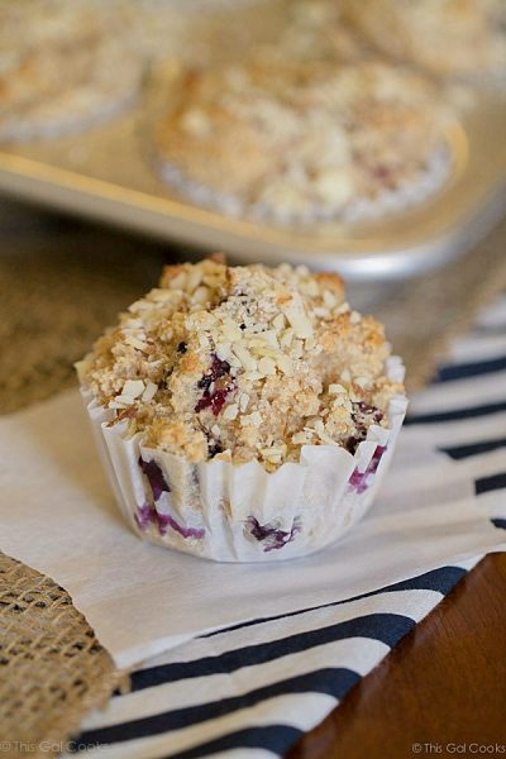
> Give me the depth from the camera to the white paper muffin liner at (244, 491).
It's 303 millimetres away.
